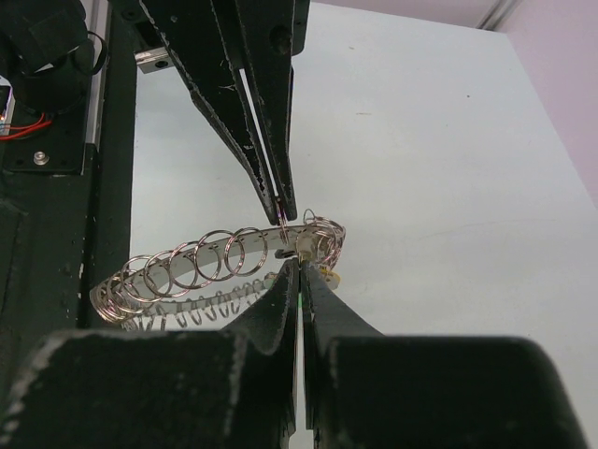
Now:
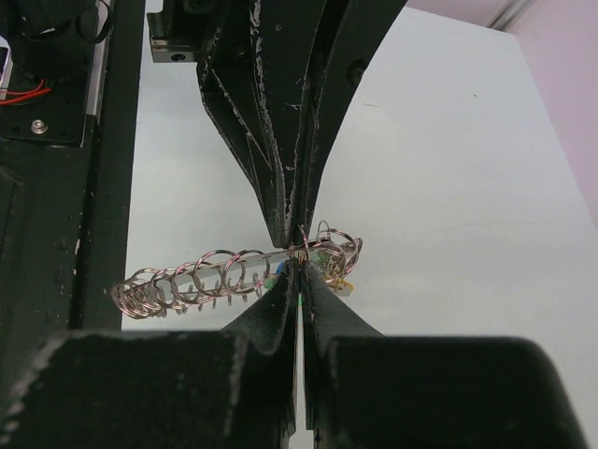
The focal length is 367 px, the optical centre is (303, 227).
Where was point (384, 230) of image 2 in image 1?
[384, 236]
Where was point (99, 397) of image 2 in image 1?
on the gripper
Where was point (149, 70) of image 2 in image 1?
[144, 95]
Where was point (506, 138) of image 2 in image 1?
[504, 136]
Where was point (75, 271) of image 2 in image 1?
[79, 295]
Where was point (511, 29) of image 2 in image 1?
[502, 28]
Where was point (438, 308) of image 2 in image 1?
[444, 311]
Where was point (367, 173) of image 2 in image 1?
[364, 180]
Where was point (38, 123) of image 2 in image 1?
[40, 154]
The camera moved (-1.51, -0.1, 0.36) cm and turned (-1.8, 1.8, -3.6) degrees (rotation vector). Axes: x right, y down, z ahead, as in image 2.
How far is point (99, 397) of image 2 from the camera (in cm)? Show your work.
Match in image 1: it moves with the camera, so can't triangulate
Depth by eye ≈ 3.1 cm
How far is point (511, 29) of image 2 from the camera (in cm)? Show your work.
Match in image 1: (502, 28)
Lens distortion: small
Corrected for the turn = (502, 28) rotated by (1.8, -1.8, 3.6) degrees = (503, 29)
Parallax in x = 503 - 511 = -8 px, too small to triangulate
Depth by eye ≈ 74.0 cm
